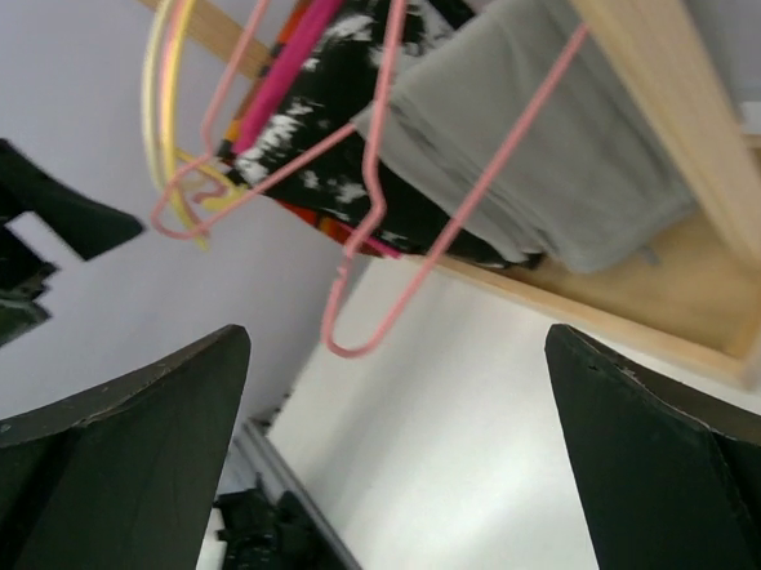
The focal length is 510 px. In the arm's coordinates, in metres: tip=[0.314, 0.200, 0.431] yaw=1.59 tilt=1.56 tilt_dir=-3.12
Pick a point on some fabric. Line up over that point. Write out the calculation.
Fabric: at (321, 102)
Going straight down, the gripper lands at: (722, 547)
Offset right in the picture ≈ -0.115 m
Offset up in the picture ≈ 0.281 m
Picture right, in the arm's axes = (cos(yaw), sin(yaw)) = (cos(1.59), sin(1.59)) = (-0.019, 1.000)
Picture up, in the arm's axes = (-sin(yaw), cos(yaw)) = (-1.000, -0.019)
Move = offset right * picture right + offset up * picture up = -0.115 * (-0.019, 1.000) + 0.281 * (-1.000, -0.019) = (-0.279, -0.120) m
Target = tip + move = (0.314, 0.200) + (-0.279, -0.120) = (0.035, 0.080) m
Length of the move = sqrt((-0.279)^2 + (-0.120)^2) = 0.304 m
Lined up before moving (within 0.02 m)? 0.304 >= 0.02, so no
